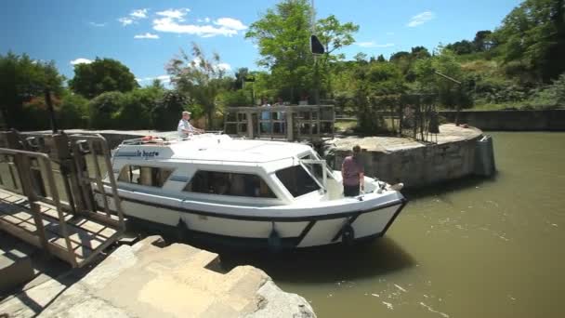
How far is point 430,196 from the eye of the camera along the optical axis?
991cm

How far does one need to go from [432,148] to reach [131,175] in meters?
9.17

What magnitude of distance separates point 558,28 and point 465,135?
25.5 meters

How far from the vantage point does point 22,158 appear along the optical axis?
4023mm

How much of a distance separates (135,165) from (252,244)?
357cm

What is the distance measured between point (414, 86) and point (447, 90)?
10.2 feet

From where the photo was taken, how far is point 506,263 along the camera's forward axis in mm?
6008

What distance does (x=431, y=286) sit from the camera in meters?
5.41

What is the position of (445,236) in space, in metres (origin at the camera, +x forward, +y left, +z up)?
(7.14, -3.58, -1.70)

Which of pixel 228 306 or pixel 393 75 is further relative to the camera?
pixel 393 75

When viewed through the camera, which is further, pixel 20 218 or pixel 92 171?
pixel 92 171

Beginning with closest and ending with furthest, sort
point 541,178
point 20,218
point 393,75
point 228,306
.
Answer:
point 228,306 → point 20,218 → point 541,178 → point 393,75

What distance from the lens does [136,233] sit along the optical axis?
7.70m

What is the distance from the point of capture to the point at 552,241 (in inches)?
264

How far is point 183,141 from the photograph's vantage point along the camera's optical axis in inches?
310

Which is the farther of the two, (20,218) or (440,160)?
(440,160)

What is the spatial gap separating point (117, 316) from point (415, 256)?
5.36m

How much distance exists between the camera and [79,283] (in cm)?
351

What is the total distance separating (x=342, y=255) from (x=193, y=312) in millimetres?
3906

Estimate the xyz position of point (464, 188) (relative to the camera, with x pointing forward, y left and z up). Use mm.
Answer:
(10578, -5914, -953)

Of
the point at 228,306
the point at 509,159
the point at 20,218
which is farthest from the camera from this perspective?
the point at 509,159

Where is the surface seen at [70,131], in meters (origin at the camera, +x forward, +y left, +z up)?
(26.33, 17.20, 2.22)

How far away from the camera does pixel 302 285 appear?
557 centimetres
